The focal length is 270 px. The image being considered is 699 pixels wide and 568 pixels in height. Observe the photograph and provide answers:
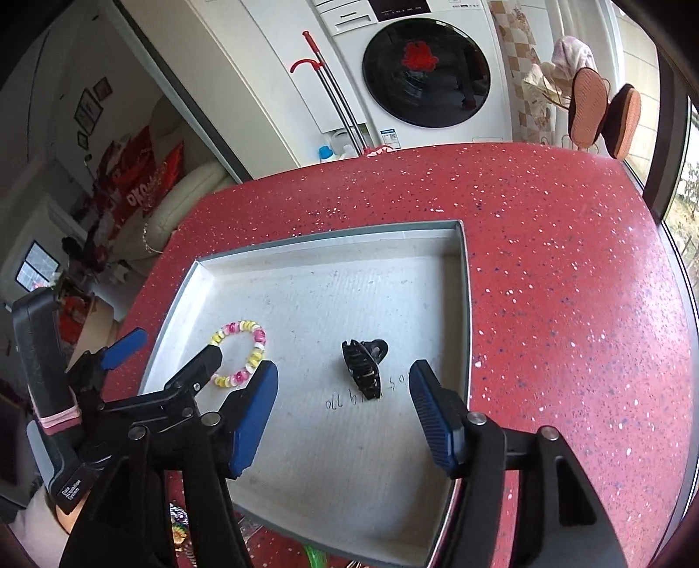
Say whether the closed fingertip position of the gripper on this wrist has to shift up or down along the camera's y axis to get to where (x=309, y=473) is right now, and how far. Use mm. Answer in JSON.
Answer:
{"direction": "down", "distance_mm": 77}

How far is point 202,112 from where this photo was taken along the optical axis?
30.97 inches

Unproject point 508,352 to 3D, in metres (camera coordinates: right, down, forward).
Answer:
(0.104, 0.034, 0.142)

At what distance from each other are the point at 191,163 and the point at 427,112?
4.035ft

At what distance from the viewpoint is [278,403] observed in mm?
183

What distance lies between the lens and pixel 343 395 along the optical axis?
0.168 metres

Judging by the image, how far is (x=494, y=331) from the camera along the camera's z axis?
15.3cm

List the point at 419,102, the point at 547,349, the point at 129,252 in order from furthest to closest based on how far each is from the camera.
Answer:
the point at 129,252 > the point at 419,102 > the point at 547,349

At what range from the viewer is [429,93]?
77.3 cm

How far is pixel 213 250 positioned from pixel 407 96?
0.966 m

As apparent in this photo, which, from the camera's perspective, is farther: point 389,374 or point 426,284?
point 426,284

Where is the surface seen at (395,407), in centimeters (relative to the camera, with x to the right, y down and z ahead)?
(3.2, 6.6, 15.1)

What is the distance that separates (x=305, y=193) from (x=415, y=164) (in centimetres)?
14.4

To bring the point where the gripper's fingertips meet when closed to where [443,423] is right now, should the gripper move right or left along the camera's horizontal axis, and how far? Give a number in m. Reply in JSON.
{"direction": "right", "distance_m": 0.030}

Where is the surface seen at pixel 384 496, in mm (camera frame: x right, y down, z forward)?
(24, 115, 124)

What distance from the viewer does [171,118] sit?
43.15 inches

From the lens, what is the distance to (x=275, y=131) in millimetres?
850

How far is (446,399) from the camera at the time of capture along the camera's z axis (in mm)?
83

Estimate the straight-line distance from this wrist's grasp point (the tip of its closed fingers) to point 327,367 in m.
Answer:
0.057

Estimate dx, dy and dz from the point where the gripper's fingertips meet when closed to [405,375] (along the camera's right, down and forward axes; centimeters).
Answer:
(3.8, 1.1, 3.0)

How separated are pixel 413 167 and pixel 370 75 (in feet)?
2.884

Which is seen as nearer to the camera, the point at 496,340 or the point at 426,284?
the point at 496,340

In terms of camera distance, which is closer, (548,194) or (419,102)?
(548,194)

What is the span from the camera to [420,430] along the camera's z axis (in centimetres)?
13.8

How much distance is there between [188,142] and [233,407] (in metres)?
1.620

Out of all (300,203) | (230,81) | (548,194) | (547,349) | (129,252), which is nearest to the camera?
(547,349)

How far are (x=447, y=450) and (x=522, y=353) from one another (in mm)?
110
